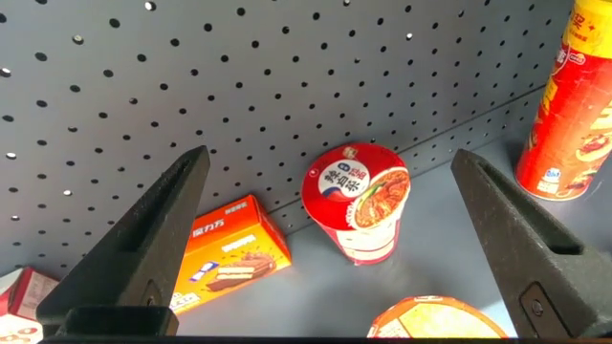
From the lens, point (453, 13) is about 26 centimeters away.
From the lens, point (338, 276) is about 35 centimeters away.
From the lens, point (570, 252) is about 8 centimeters away.
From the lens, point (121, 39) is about 19 centimeters away.
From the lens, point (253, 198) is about 33 centimeters away.
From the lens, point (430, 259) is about 34 centimeters away.
